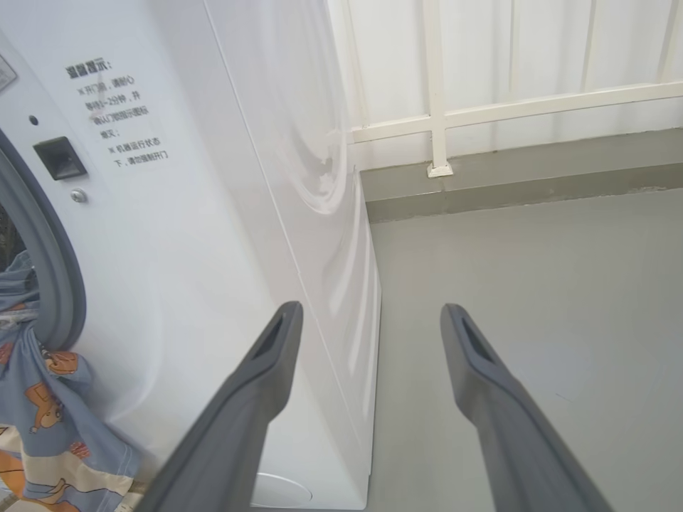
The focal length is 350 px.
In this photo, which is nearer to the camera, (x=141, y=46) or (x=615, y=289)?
(x=141, y=46)

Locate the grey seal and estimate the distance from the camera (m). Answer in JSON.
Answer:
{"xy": [58, 234], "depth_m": 0.229}

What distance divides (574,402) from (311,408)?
1.267 feet

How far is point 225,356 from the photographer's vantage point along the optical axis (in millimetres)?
242

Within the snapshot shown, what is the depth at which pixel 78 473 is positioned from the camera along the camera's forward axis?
0.320 m

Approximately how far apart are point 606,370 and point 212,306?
1.766 ft

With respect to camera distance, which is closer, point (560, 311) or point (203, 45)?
point (203, 45)

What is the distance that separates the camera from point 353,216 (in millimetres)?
491

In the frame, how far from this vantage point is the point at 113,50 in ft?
0.453

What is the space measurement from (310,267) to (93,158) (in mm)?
157

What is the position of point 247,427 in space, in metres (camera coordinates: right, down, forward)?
(-0.017, 0.032, 0.065)

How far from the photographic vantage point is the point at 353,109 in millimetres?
872

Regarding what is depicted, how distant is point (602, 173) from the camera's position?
784 mm

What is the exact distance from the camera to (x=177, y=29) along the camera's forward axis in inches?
5.66

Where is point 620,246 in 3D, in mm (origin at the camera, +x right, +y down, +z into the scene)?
(561, -19, 656)

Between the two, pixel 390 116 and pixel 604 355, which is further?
pixel 390 116

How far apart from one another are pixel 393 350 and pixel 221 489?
56.8 centimetres

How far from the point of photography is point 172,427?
1.015ft
